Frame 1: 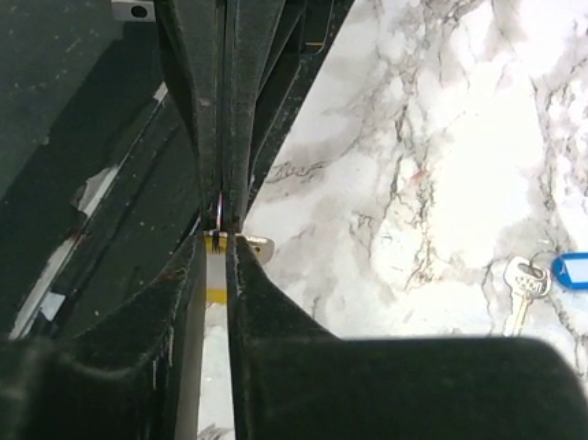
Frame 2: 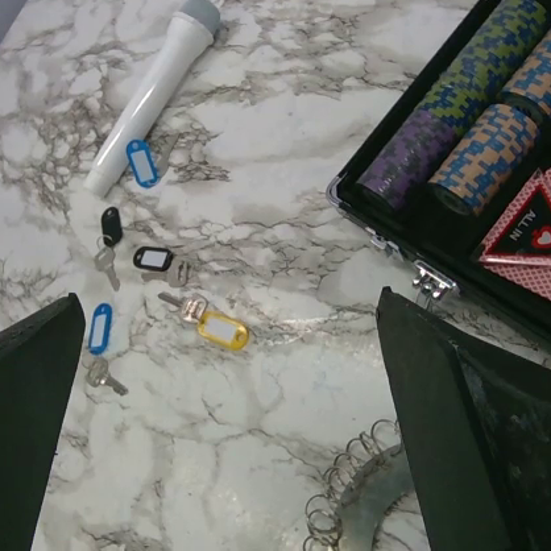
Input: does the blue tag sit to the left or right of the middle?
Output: left
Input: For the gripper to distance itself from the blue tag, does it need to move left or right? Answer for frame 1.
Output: left
